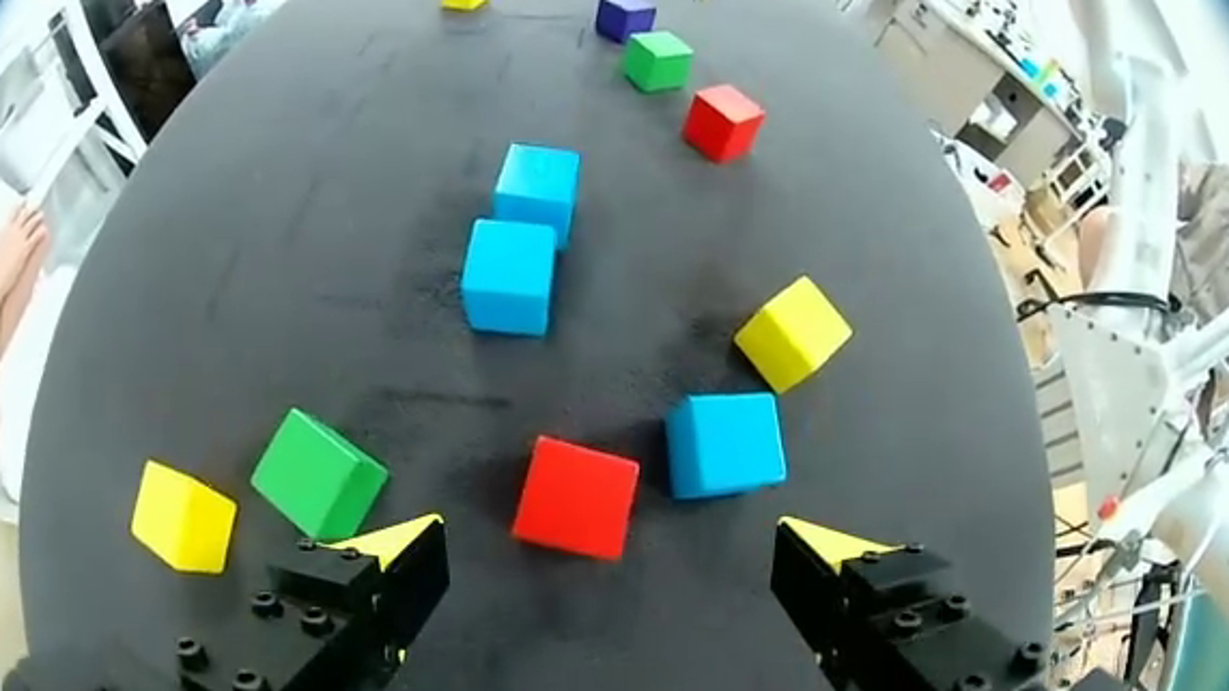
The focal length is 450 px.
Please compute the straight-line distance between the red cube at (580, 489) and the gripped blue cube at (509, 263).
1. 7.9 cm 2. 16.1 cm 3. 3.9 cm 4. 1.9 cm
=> 1. 7.9 cm
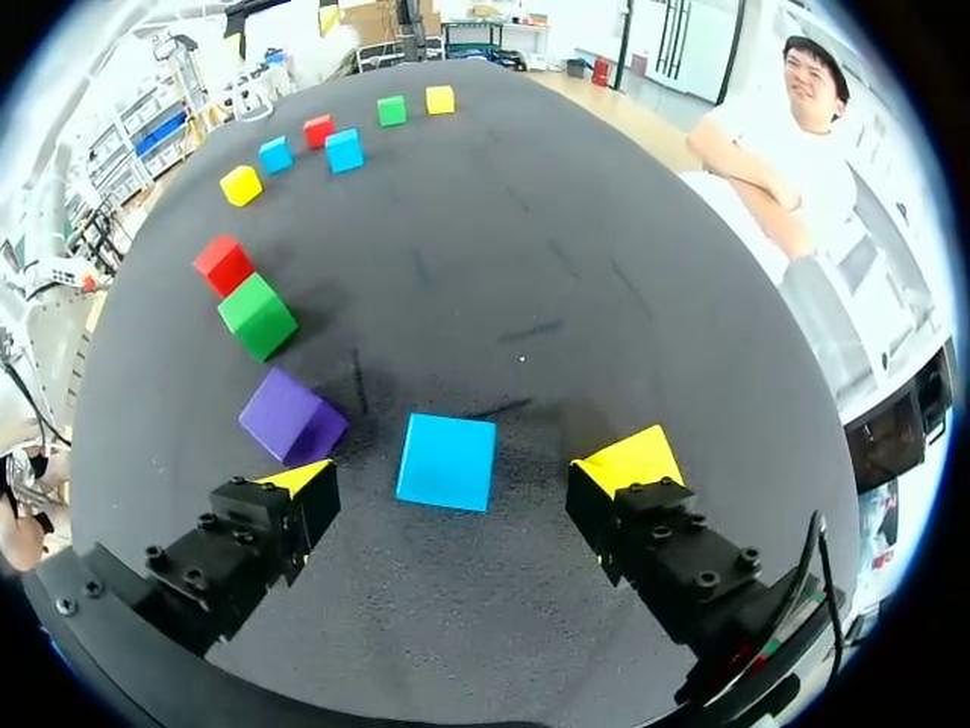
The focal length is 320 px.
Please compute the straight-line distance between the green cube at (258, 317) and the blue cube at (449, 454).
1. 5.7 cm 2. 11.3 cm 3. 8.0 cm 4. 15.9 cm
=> 2. 11.3 cm
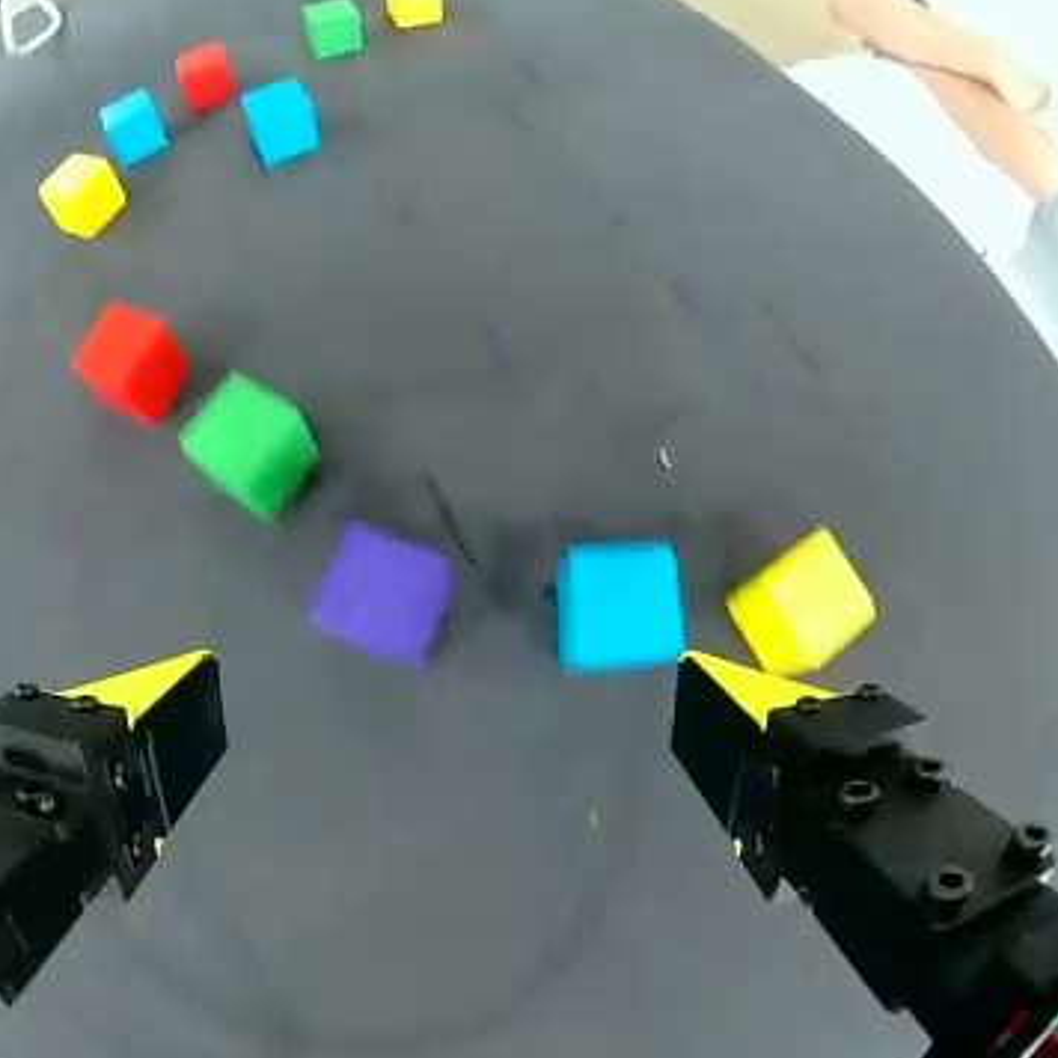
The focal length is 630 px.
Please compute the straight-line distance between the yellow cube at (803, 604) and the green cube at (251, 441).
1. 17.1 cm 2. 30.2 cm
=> 1. 17.1 cm
